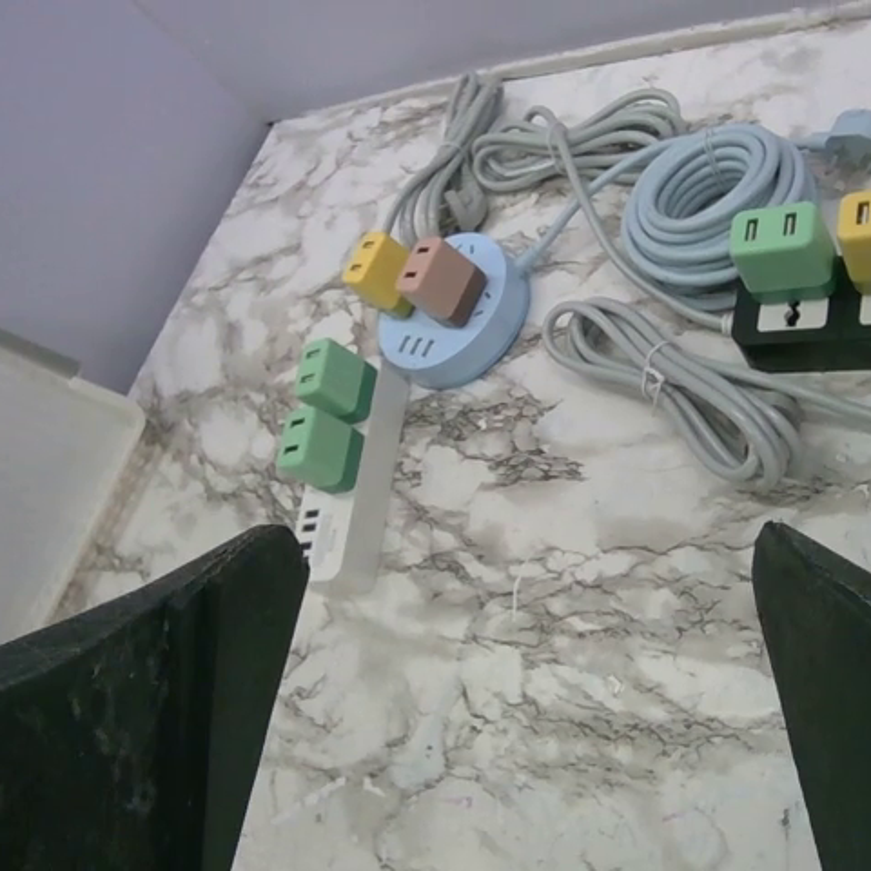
- With the camera turned upside down around its lens axis, which side of the green plug at pixel 779,234 would the white socket strip at pixel 340,525 be on, left or right? Answer in JSON.
- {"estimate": "right"}
- If the round blue socket hub at pixel 441,354 stays put and the green plug at pixel 779,234 is nudged so they separate, which way is the green plug at pixel 779,234 nudged, right or left, as the camera sees it? Answer in JSON.
- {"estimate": "right"}
- If a printer prints this photo starting from its top edge, which of the white socket strip at pixel 340,525 or the green plug at pixel 779,234 gets printed first? Answer in JSON.
- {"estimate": "the green plug"}
